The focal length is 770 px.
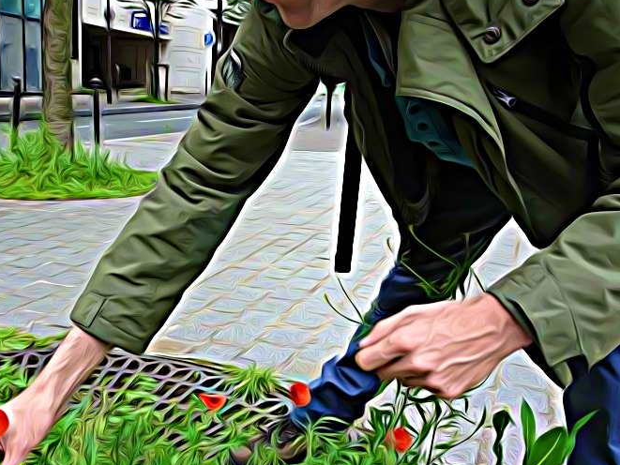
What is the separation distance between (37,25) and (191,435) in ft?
91.8

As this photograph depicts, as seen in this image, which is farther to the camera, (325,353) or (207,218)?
(325,353)

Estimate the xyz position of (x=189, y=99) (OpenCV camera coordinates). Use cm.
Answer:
(-589, -650, 3717)

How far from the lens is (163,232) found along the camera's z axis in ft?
5.53

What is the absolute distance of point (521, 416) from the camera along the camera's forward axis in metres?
1.37

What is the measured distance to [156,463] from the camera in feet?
5.66

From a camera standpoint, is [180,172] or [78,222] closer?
[180,172]

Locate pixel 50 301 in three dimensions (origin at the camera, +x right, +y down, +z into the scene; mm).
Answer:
(-1505, 400, 4340)

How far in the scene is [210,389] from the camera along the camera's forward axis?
2620mm

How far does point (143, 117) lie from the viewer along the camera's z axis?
873 inches

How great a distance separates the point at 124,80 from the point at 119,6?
5.97 metres

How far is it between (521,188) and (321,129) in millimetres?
18066

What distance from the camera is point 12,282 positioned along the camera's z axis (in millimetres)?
4666

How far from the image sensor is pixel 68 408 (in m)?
2.21

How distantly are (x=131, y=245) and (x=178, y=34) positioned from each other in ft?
134

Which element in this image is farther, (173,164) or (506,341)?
(173,164)

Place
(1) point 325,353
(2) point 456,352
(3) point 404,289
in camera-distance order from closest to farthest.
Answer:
(2) point 456,352 < (3) point 404,289 < (1) point 325,353

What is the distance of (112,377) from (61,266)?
8.53ft

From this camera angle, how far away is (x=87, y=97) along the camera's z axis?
107ft

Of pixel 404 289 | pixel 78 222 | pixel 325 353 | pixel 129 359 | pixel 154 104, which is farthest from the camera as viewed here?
pixel 154 104

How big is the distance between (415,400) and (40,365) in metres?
1.49

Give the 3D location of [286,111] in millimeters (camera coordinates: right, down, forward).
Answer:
(-56, -283, 1785)

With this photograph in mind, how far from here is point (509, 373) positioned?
12.1 ft
